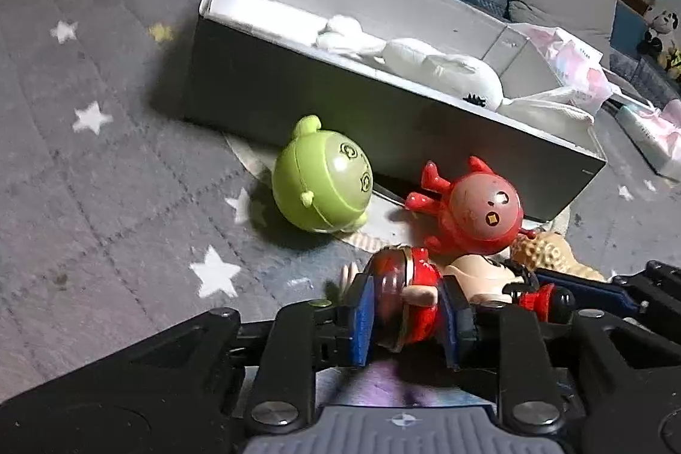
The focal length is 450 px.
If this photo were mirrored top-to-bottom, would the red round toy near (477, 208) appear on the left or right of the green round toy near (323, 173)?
right
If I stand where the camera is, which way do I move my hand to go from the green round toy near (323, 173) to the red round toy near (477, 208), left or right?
right
